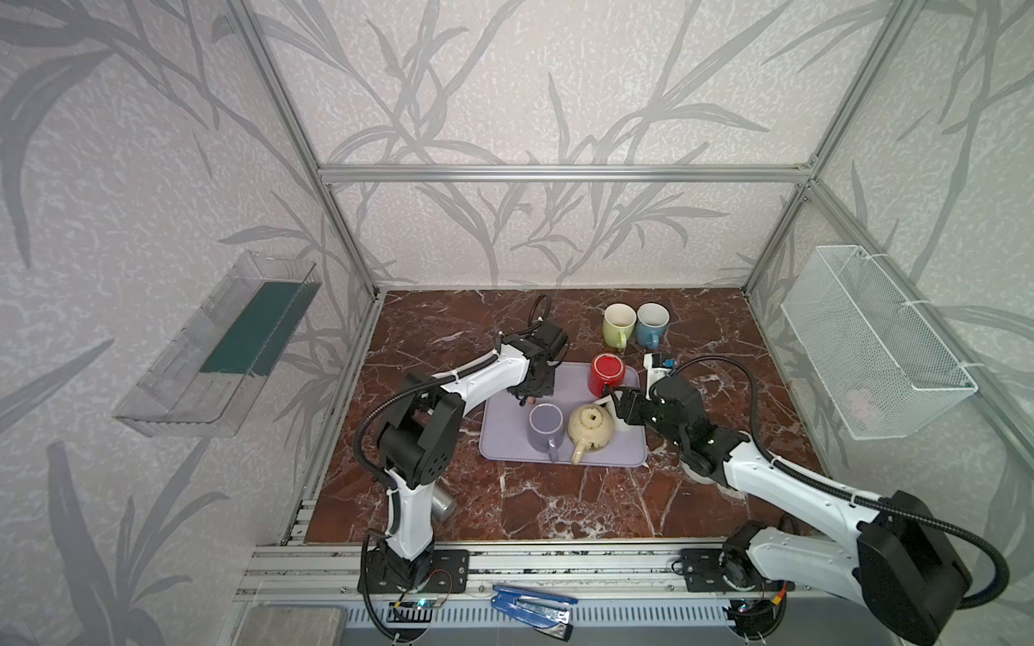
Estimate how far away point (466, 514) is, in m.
0.83
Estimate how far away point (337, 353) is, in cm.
109.8
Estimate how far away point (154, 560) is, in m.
0.59
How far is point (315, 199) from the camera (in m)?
0.99
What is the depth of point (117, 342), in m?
0.53
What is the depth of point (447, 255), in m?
1.19
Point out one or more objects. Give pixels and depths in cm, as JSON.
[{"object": "purple mug", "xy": [546, 425], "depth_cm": 85.9}]
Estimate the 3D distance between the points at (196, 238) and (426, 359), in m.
0.55
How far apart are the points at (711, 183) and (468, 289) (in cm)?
74.8
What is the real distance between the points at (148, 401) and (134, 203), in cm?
28.2
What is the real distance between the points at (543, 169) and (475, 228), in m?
0.26
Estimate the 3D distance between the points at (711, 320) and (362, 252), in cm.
104.6
